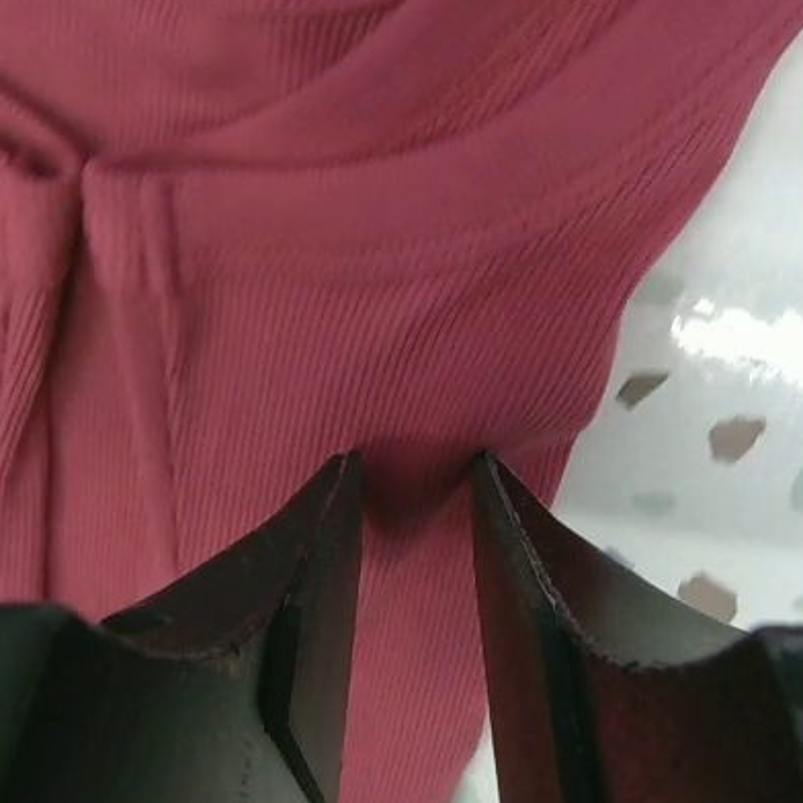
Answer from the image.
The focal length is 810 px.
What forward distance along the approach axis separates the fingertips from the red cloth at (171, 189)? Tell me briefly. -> Close to 2.9 cm.
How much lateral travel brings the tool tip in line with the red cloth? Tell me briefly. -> Best guess: 4.1 cm to the left.
